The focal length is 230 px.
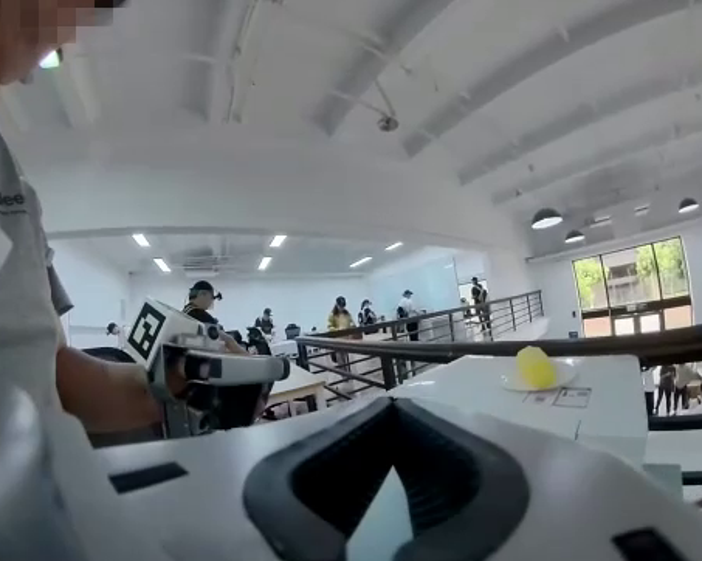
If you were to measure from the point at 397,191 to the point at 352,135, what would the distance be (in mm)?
1051

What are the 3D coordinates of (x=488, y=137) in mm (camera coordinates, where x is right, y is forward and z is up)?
(2192, 3082, 2421)

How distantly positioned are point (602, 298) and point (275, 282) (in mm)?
9623

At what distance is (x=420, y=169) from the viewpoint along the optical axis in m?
3.74

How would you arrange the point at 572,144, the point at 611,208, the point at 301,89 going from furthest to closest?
1. the point at 611,208
2. the point at 572,144
3. the point at 301,89

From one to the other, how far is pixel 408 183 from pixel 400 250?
99.84 inches

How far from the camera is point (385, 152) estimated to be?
3350mm

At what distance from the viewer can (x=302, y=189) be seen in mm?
2694

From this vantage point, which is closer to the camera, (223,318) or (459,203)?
(459,203)

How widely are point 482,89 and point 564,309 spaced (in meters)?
6.55

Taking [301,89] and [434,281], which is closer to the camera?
[301,89]

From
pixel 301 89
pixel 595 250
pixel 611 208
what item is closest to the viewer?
pixel 301 89

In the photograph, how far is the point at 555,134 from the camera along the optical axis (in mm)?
2515

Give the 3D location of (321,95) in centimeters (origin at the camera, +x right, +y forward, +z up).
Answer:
(-42.0, 234.4, 213.4)

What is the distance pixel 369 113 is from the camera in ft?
8.76

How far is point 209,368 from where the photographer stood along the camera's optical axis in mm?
214

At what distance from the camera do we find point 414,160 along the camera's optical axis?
3673 millimetres

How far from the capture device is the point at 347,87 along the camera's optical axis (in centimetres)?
225.2

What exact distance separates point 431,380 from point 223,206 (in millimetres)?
2523

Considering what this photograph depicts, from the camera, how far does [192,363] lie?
0.710ft

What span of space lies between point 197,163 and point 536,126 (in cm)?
478.4

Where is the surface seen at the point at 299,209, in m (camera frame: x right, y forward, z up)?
(-0.597, 2.651, 0.799)

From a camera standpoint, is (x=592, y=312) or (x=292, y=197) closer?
(x=292, y=197)
